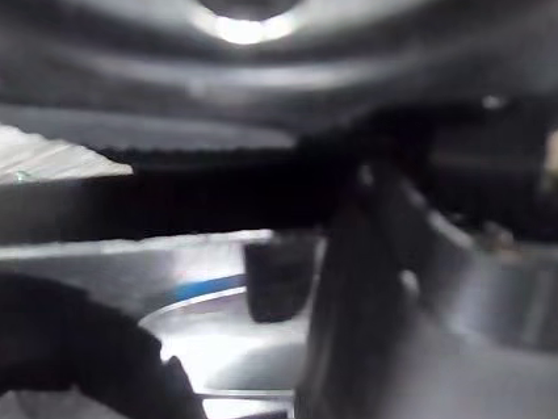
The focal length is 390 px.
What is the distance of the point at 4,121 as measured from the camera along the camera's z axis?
0.06 metres

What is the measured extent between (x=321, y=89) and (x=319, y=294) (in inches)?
1.21

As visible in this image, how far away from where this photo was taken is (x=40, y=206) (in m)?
0.07

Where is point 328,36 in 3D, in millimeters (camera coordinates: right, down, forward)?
(6, -22, 52)

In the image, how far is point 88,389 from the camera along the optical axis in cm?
12.0

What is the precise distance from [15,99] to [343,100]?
0.05 metres

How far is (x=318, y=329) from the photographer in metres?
0.06

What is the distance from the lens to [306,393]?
0.06 meters

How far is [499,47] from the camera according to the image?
0.05m

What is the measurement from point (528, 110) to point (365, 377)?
0.135ft

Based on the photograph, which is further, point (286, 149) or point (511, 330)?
point (286, 149)

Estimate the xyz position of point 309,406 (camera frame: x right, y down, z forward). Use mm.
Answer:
(5, 32, 63)

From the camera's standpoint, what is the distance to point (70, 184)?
6.9cm

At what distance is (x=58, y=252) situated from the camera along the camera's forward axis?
0.226 ft

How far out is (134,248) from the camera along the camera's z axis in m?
0.07

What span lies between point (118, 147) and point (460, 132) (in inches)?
1.98

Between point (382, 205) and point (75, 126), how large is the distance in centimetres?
4.6

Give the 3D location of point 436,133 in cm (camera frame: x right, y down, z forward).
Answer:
(2.0, -1.0, 5.3)
